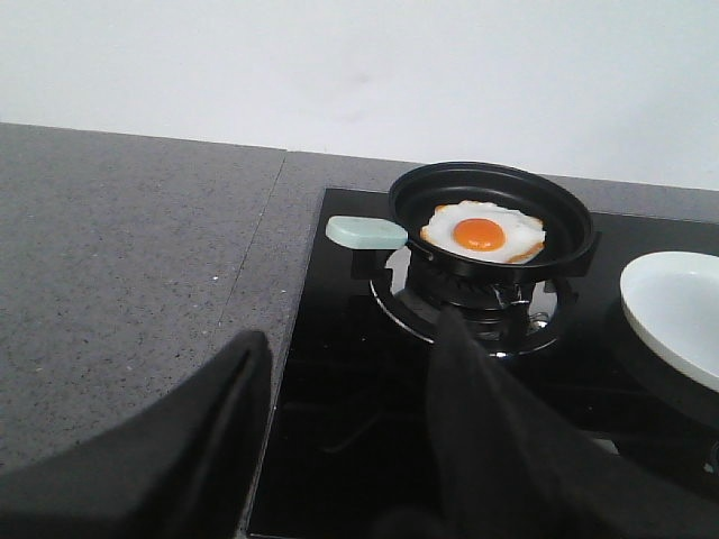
The scene depth at pixel 655,136 is 678 millimeters.
Pixel 643,495 appears at a camera distance of 66 millimeters.
Pixel 129,186 lies at roughly 611 millimeters from the camera.
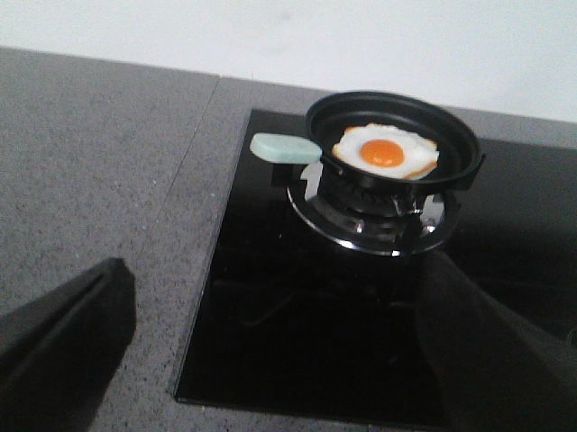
The scene depth at pixel 543,41 is 613 millimeters.
Pixel 498,28 appears at a camera distance of 606 millimeters.
Pixel 325,265 lies at roughly 390 millimeters from the camera.
